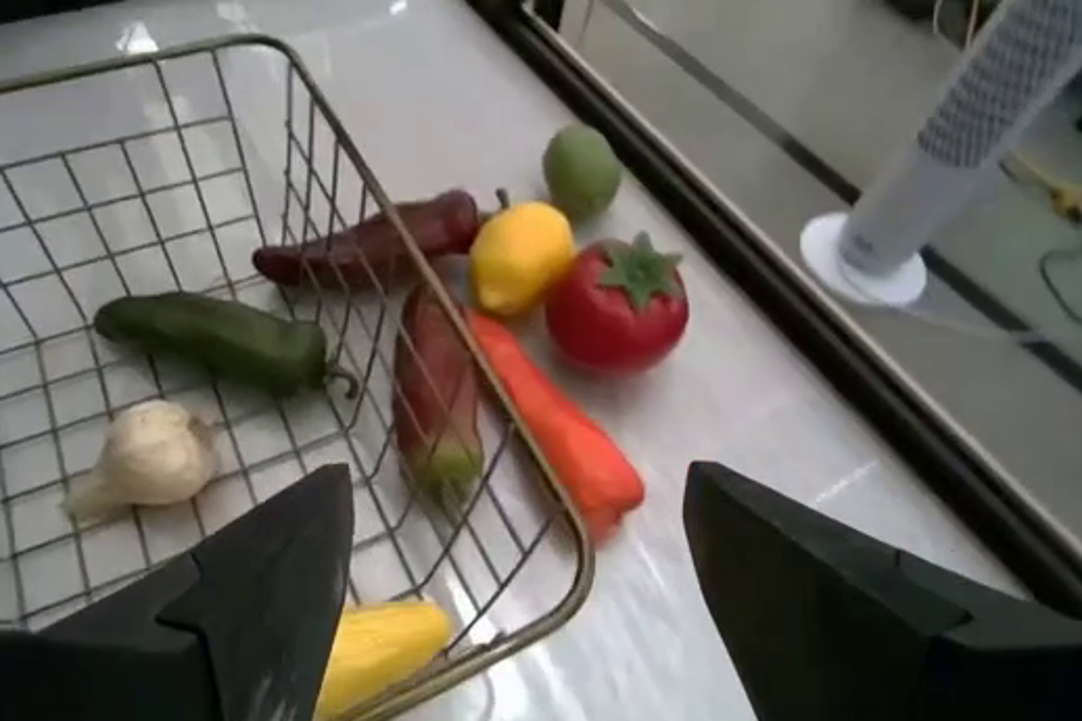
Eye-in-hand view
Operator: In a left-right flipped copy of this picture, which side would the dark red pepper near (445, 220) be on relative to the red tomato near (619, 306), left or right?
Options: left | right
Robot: right
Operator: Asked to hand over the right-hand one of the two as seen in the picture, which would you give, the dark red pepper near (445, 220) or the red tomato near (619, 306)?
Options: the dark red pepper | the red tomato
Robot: the red tomato
